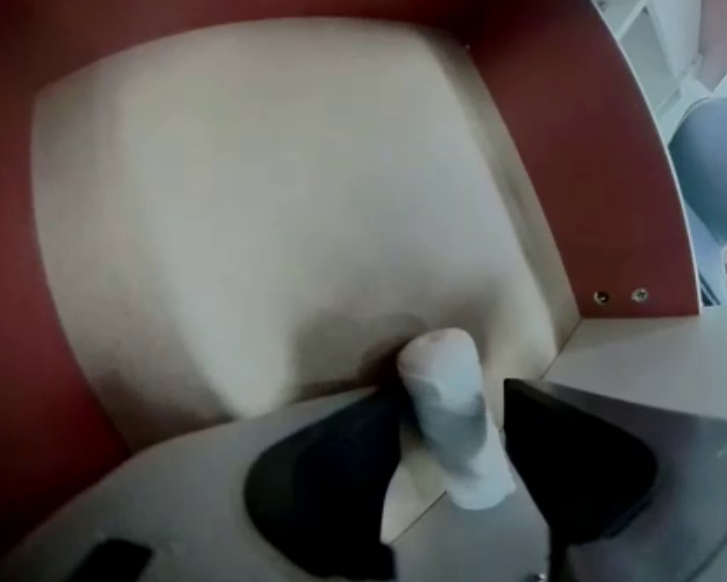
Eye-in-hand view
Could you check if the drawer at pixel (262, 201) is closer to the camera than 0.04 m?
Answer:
no
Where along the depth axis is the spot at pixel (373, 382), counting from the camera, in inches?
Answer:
4.2 in
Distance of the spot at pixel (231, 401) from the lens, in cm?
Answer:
8.8 cm
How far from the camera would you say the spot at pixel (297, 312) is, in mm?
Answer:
97 mm
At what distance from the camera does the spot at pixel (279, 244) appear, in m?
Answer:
0.095 m
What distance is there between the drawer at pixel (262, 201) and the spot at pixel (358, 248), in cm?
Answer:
4.0 cm
